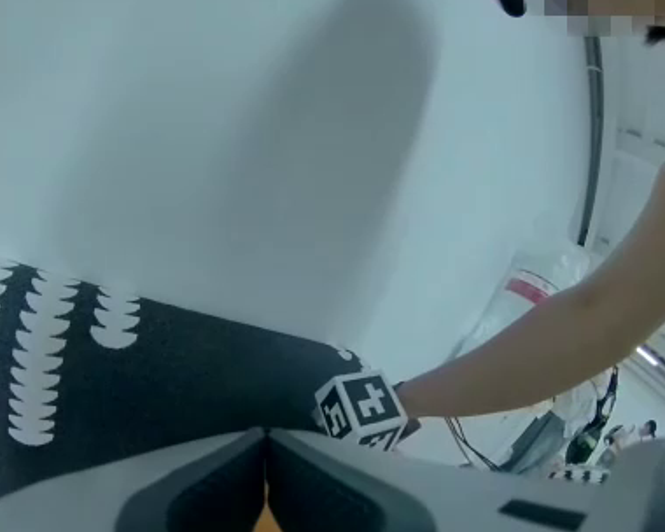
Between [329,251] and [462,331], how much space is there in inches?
30.52

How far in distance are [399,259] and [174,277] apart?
39.7 centimetres

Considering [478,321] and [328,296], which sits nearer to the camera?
[328,296]

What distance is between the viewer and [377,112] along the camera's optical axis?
35.7 centimetres

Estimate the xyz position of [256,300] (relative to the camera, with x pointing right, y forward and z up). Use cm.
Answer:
(-10.3, 34.8, -4.6)

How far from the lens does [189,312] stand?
282 millimetres

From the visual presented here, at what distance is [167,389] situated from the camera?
0.23m

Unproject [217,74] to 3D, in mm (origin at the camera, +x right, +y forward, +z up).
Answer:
(-102, 221, 197)

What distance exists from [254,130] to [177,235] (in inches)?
5.62

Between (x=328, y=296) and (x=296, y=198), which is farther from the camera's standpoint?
(x=328, y=296)

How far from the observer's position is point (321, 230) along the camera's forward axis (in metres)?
0.37

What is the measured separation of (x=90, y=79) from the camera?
14.9 cm

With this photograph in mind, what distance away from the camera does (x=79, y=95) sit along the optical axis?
14.8cm

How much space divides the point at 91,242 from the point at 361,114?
14.13 inches

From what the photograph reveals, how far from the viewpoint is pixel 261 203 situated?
0.996 feet

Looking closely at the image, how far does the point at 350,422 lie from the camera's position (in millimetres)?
237

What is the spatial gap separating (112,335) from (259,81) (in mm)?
304

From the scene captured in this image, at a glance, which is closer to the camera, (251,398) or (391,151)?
(251,398)

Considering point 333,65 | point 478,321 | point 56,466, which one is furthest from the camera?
point 478,321

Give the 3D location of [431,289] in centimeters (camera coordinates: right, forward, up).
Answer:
(24.0, 64.7, -5.3)

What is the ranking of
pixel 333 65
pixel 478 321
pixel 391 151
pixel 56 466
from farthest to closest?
1. pixel 478 321
2. pixel 391 151
3. pixel 333 65
4. pixel 56 466

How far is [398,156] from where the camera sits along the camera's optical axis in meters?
0.41

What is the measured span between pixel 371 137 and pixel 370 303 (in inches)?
11.37
